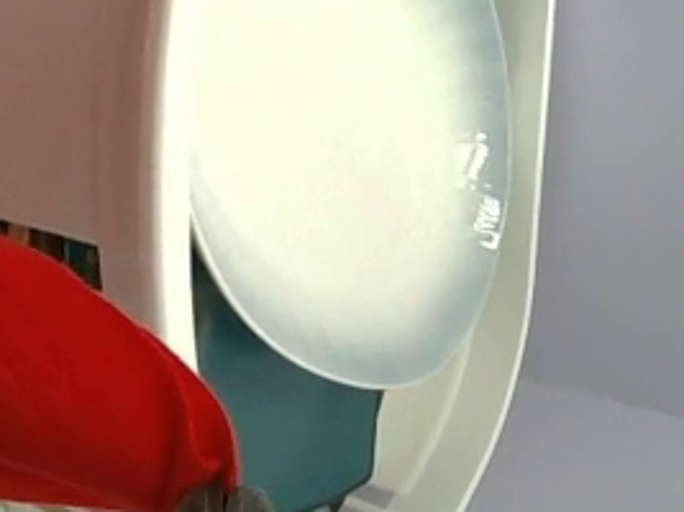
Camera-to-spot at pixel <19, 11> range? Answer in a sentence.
That's 28.3 centimeters.
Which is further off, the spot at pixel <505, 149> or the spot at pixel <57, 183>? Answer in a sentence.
The spot at pixel <505, 149> is farther.
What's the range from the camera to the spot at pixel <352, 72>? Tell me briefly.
Around 41.0 centimeters.
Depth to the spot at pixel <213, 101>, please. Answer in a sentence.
The camera is 32.7 centimeters from the spot at pixel <213, 101>.
